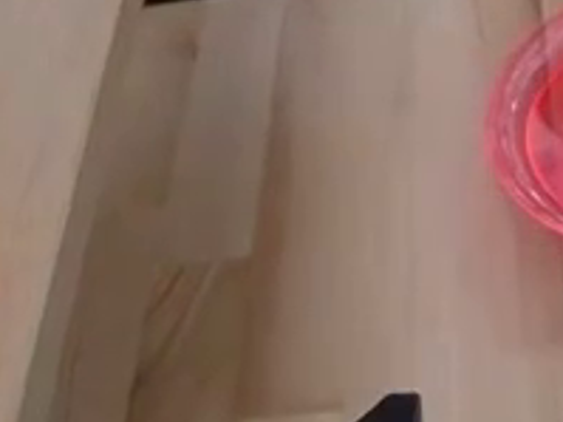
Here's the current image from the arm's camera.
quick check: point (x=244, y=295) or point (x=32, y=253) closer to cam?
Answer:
point (x=32, y=253)
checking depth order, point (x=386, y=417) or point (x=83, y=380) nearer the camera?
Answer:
point (x=386, y=417)
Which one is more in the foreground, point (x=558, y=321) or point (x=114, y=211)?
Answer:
point (x=558, y=321)
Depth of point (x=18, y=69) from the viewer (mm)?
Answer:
308 mm
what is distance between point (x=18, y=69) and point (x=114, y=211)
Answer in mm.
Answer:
165 mm
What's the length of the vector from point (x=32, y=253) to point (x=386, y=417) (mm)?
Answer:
182 mm
